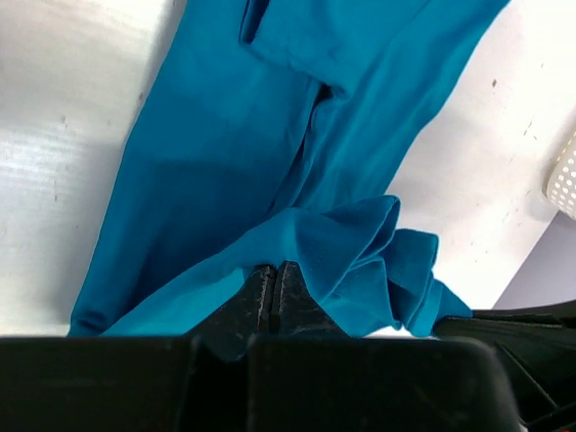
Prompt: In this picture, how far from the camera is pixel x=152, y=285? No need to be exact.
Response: 23 centimeters

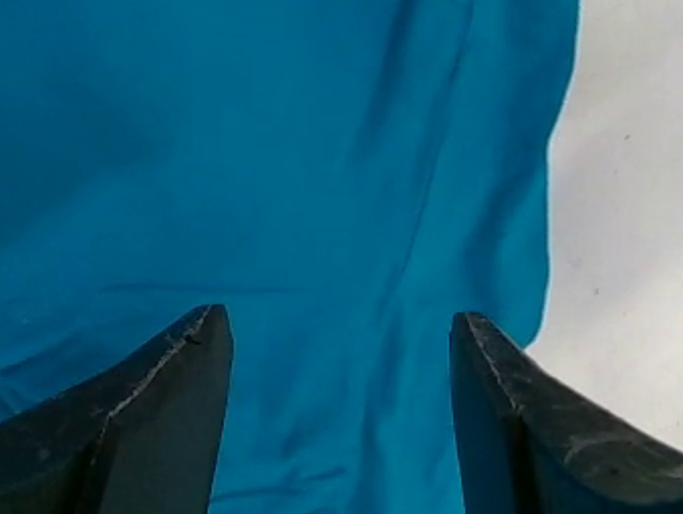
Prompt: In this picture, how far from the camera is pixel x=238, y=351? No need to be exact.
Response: 23 centimeters

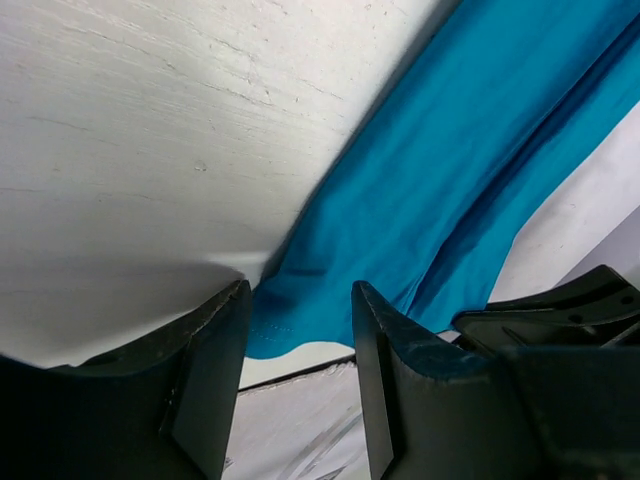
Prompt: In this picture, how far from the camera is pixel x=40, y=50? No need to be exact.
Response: 7 centimeters

